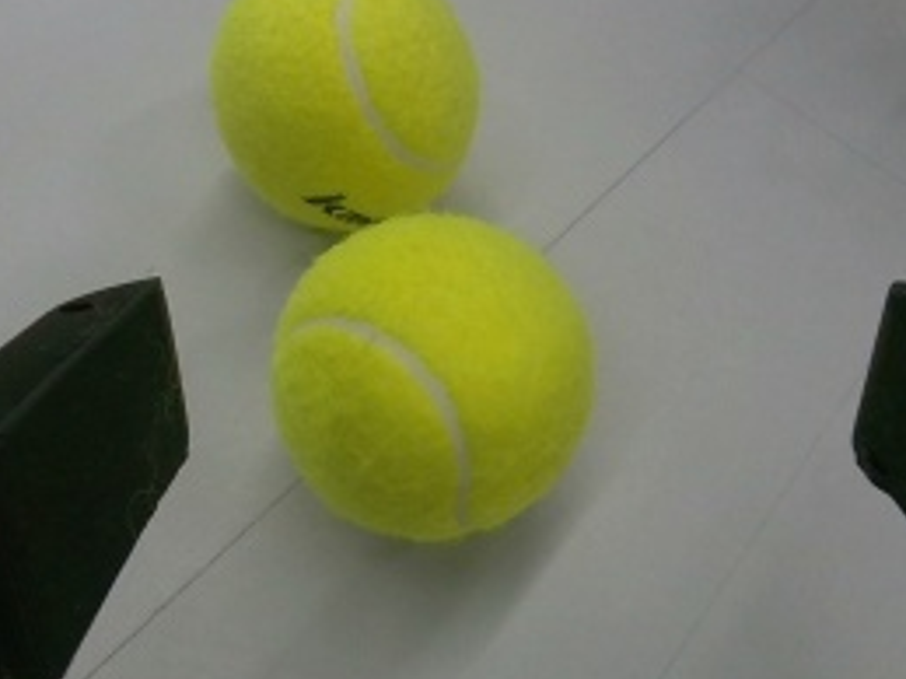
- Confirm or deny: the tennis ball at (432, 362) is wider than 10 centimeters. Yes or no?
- No.
